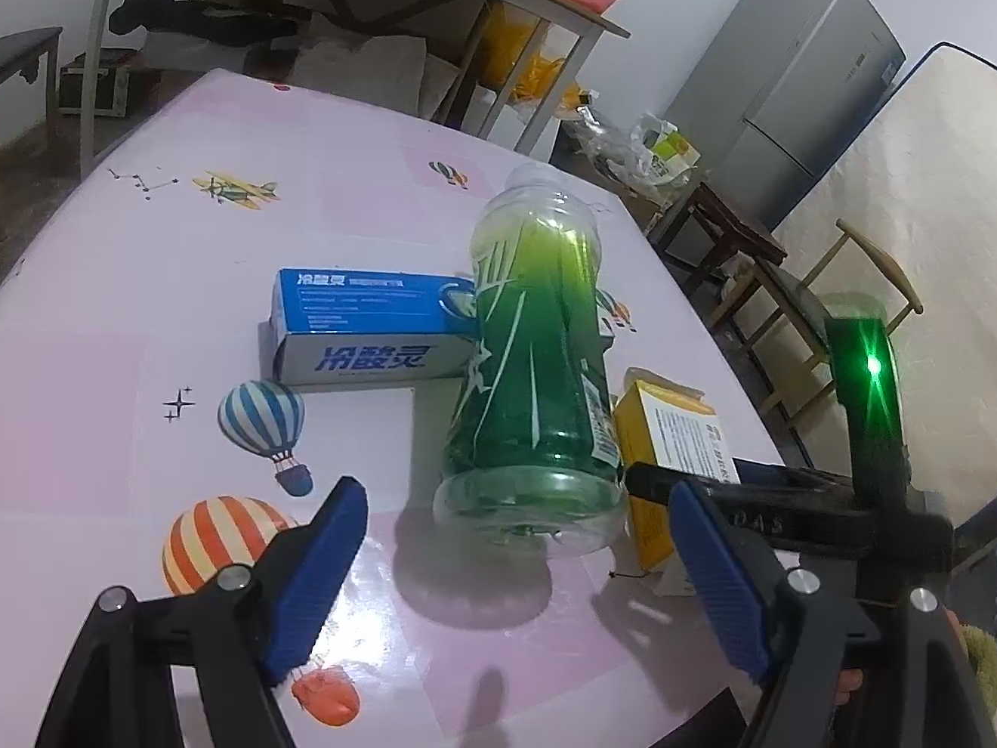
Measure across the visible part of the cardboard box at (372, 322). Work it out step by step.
Actual span ≈ 5.6 cm
Endpoints: (372, 272), (372, 383)
Apparent span = 383 - 272 = 111 px
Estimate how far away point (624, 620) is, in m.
0.21
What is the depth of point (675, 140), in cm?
180.2
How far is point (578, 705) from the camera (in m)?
0.17
